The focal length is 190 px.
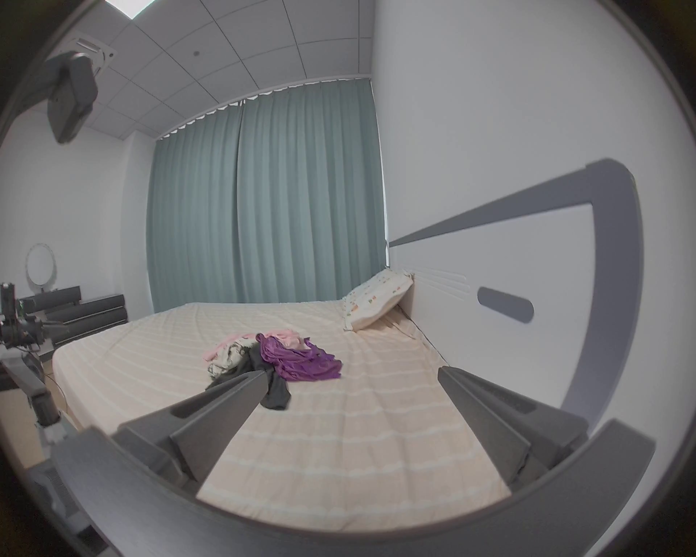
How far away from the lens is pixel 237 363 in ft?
1.772

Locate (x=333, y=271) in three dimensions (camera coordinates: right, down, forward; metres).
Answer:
(-0.140, -0.069, 1.875)

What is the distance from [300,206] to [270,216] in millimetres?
339

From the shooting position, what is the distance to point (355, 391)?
468mm

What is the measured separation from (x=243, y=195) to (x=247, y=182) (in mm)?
146

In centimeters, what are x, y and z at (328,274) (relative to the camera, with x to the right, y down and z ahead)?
(-19.2, -4.4, 187.9)

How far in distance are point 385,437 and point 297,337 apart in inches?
20.85

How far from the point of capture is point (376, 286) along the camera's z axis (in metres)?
1.031

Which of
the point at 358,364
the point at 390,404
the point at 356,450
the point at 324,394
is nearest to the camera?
the point at 356,450

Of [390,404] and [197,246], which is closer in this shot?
[390,404]

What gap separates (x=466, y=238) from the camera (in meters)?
0.402

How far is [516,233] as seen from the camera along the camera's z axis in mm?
243

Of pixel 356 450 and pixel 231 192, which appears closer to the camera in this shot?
pixel 356 450

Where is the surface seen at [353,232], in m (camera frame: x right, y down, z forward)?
(0.065, -0.455, 1.827)

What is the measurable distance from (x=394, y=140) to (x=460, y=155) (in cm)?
91.7

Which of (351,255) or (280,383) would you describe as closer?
(280,383)

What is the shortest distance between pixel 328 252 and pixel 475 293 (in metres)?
1.578

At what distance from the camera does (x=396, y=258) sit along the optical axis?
122.2cm

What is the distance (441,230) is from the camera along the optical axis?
1.796 feet

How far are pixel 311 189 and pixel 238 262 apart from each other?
1.116 metres

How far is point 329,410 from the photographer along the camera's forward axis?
1.321ft

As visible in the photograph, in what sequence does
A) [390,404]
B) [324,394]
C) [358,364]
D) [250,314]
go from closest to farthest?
[390,404]
[324,394]
[358,364]
[250,314]

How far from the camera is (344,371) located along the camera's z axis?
567 mm
